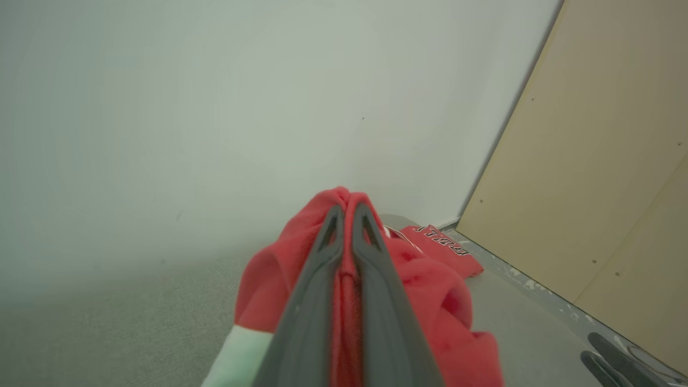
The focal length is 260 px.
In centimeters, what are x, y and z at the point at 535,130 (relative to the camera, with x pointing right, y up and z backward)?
(74.7, 28.9, -97.4)

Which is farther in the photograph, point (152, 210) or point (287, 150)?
point (287, 150)

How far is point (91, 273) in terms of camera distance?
393 mm

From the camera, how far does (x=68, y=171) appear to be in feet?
1.07

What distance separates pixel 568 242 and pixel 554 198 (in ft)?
0.57

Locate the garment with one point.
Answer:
(429, 291)

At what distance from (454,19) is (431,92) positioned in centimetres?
19.4

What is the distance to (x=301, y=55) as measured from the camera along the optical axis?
474 mm

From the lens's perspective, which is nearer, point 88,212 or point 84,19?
point 84,19

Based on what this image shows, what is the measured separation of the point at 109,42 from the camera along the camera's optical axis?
303 mm

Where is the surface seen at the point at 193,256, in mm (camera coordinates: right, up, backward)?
(-291, -102, -500)

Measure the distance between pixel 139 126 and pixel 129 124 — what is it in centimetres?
1.1

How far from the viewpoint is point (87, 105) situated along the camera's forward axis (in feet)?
1.03

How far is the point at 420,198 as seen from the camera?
3.208ft

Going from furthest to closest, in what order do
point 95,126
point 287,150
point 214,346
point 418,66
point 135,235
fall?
1. point 418,66
2. point 287,150
3. point 135,235
4. point 95,126
5. point 214,346

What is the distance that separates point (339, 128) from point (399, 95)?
8.22 inches

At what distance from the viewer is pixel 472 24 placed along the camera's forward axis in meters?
0.73

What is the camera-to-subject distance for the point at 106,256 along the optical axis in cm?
39.9
